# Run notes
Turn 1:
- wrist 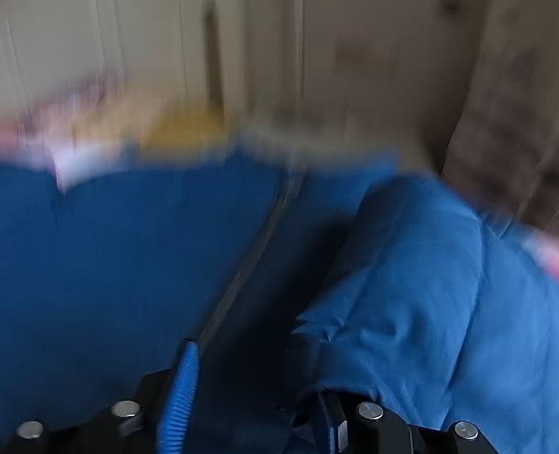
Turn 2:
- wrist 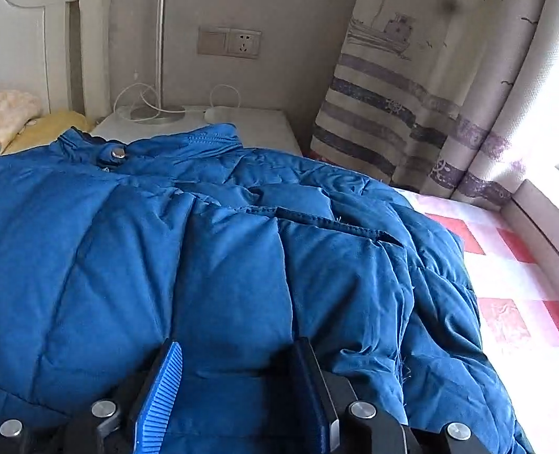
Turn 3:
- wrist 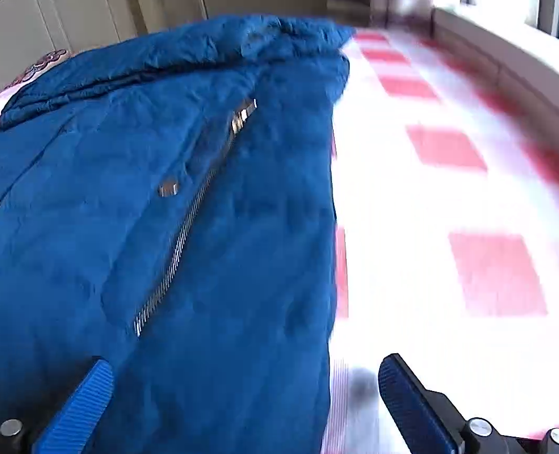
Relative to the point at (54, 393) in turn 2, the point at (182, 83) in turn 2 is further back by 80.1 centimeters.
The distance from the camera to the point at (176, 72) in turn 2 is 85.6 centimeters.
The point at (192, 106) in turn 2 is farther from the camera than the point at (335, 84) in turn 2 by 19.6 centimeters.
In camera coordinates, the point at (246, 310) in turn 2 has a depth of 12.2 centimeters.
